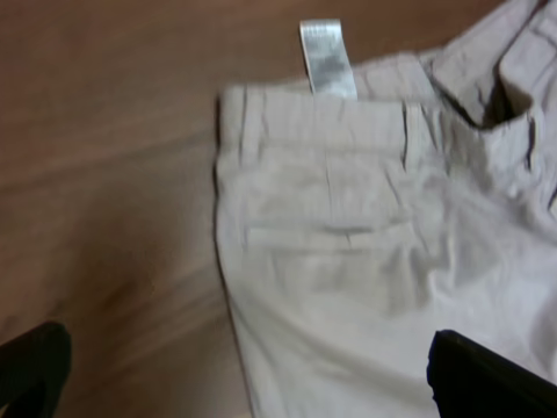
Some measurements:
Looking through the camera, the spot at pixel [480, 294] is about 33 centimeters away.
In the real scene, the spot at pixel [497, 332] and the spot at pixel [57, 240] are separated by 36 centimeters, point to point.
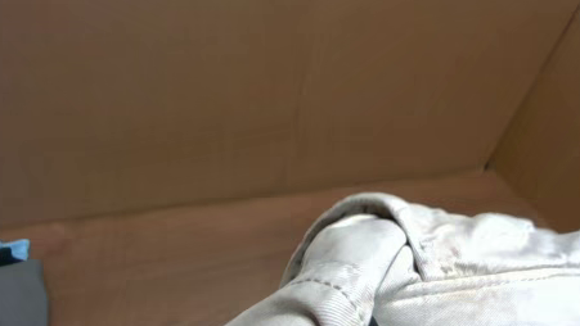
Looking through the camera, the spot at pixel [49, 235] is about 79 centimeters away.
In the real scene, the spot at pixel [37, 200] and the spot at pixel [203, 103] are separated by 34 centimeters, point to point.
